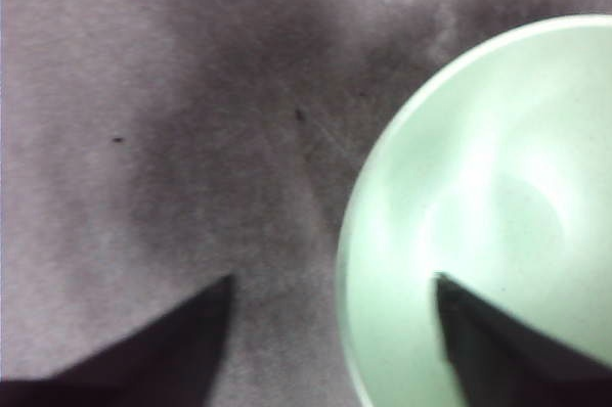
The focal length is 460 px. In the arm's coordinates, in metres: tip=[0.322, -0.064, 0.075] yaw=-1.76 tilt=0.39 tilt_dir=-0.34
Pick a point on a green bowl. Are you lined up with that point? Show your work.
Green bowl: pixel (513, 206)
Spot straight below the gripper: (335, 288)
Gap right in the image ~ 0.080 m
Gap up in the image ~ 0.024 m
Image right, in the arm's axes = (cos(yaw), sin(yaw)) = (cos(-1.76), sin(-1.76)) = (-0.188, -0.982)
Image up, in the arm's axes = (-sin(yaw), cos(yaw)) = (0.982, -0.188)
Move = gap right * image right + gap up * image up = 0.080 * (-0.188, -0.982) + 0.024 * (0.982, -0.188) = (0.009, -0.083) m
Target = tip + move = (0.322, -0.064) + (0.009, -0.083) = (0.331, -0.147) m
Distance to move = sqrt(0.009**2 + (-0.083)**2) = 0.083 m
Lined up (within 0.02 m)? 0.083 >= 0.02, so no
